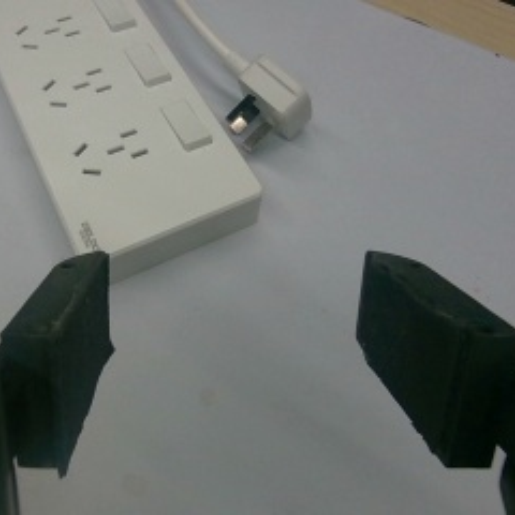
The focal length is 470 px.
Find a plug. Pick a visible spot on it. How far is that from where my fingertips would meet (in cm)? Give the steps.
Where the fingertips would meet: at (229, 284), depth ≈ 11.2 cm
Plug: at (273, 108), depth ≈ 22.1 cm
Forward = object depth − fingertip depth = 22.1 − 11.2 = 10.9 cm
Right of the fingertips ≈ 3.0 cm
Down from the fingertips ≈ -7.7 cm
Total distance = √(forward² + right² + down²) = √(10.9² + 3.0² + (-7.7)²) = 13.7 cm
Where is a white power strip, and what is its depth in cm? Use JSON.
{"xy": [151, 181], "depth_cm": 20.6}
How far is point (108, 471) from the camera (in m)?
0.175
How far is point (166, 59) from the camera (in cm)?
23.9
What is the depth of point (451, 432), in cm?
7.2
